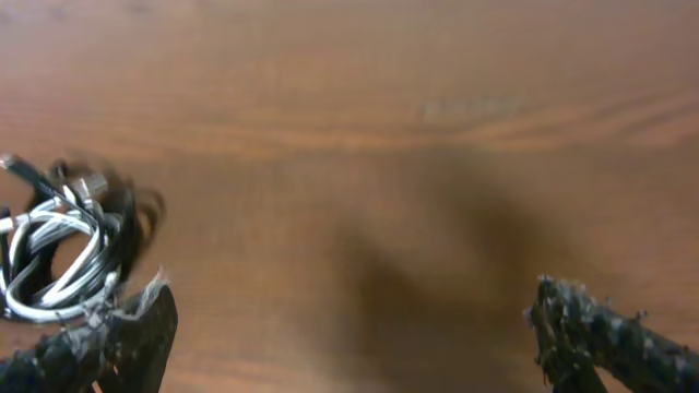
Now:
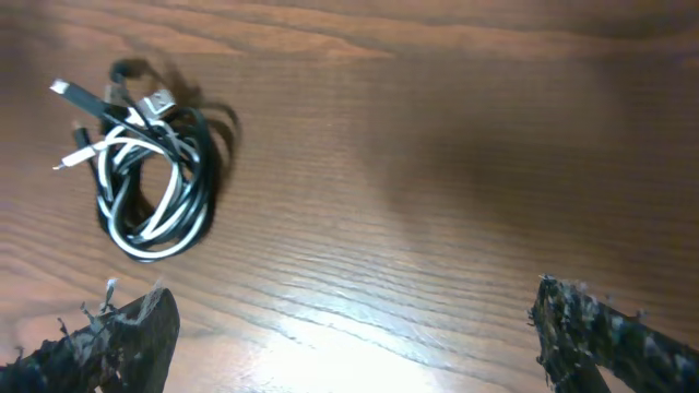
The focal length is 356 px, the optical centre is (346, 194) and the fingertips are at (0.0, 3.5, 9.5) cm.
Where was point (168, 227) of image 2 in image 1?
[77, 285]
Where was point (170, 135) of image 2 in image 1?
[98, 209]
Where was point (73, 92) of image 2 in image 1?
[18, 167]
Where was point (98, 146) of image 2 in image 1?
[21, 217]
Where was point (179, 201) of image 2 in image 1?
[94, 260]
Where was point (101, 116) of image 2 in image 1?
[36, 184]
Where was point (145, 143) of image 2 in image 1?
[70, 217]
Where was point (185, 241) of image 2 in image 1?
[93, 299]
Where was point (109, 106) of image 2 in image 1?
[46, 180]
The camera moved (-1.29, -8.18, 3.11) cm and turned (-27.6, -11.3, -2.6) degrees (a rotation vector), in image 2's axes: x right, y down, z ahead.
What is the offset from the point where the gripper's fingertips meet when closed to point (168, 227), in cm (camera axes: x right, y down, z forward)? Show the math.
In image 1: (77, 285)
Lens distortion: small
Corrected for the turn = (77, 285) rotated by (27.6, 11.3, 2.6) degrees = (174, 100)
Shift in y = 100 - 227 = -127 px
Pixels from centre = 100 - 194 = -94 px
Depth = (focal length · move down - pixels from centre · move ahead) / shift = (356 · (-8.18) - (-94) · 3.11) / (-127) = (-2912.08 - (-292.34)) / (-127) = -2619.74 / (-127) = 20.6 cm
Right of the camera = (x - centre x) · depth / focal length = (168 - 346) · 20.6 / 356 = -10.3 cm
Down from the camera = (y - centre y) · depth / focal length = (227 - 194) · 20.6 / 356 = 1.9 cm
Offset = (right, down, depth) - fingertips = (-10.3, 1.9, 20.6) - (0.0, 3.5, 9.5) = (-10.3, -1.6, 11.1) cm
Between the fingers? no
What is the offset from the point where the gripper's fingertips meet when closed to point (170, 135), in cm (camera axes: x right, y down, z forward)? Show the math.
In image 1: (98, 209)
Lens distortion: small
Corrected for the turn = (98, 209) rotated by (27.6, 11.3, 2.6) degrees = (176, 25)
Shift in y = 25 - 135 = -110 px
Pixels from centre = 25 - 194 = -169 px
Depth = (focal length · move down - pixels from centre · move ahead) / shift = (356 · (-8.18) - (-169) · 3.11) / (-110) = (-2912.08 - (-525.59)) / (-110) = -2386.49 / (-110) = 21.7 cm
Right of the camera = (x - centre x) · depth / focal length = (170 - 346) · 21.7 / 356 = -10.7 cm
Down from the camera = (y - centre y) · depth / focal length = (135 - 194) · 21.7 / 356 = -3.6 cm
Offset = (right, down, depth) - fingertips = (-10.7, -3.6, 21.7) - (0.0, 3.5, 9.5) = (-10.7, -7.1, 12.2) cm
Between the fingers? no
